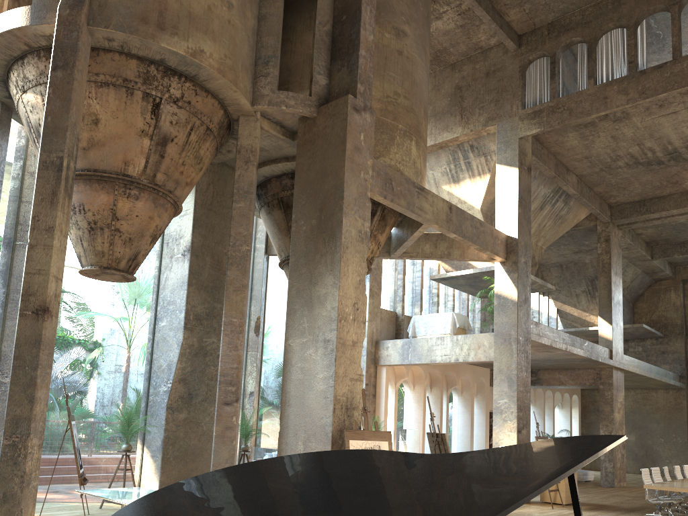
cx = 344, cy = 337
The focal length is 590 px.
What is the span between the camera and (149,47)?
7.70 m

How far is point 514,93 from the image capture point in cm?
1481

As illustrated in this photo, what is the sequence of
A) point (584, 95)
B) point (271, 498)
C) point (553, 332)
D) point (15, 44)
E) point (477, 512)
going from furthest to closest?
point (553, 332) > point (584, 95) > point (15, 44) > point (271, 498) > point (477, 512)

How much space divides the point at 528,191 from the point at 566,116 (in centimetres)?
190

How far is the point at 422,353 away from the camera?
52.7 ft

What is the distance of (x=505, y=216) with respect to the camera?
47.6 feet

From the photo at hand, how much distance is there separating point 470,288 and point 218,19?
12771mm

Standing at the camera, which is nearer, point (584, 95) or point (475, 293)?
point (584, 95)

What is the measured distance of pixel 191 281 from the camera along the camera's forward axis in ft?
35.1

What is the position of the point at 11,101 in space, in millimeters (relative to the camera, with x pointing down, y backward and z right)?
(-3692, -9236, -5207)

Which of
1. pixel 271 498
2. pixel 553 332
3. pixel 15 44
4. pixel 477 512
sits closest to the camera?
pixel 477 512

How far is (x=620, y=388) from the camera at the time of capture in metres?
19.7

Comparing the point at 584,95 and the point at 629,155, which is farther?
the point at 629,155

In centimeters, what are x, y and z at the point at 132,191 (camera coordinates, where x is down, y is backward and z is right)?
(-210, -845, -302)

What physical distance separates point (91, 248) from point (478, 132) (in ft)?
35.5

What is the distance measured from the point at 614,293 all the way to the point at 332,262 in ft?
48.0

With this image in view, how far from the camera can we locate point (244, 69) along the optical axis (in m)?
8.77

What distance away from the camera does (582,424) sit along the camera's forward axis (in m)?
28.7

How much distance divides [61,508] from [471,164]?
12946 mm

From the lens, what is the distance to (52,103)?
7.05m

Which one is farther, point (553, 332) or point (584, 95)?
point (553, 332)

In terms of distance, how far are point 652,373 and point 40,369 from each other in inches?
851

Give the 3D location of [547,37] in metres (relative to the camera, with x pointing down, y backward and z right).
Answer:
(-7.32, -14.41, 4.98)
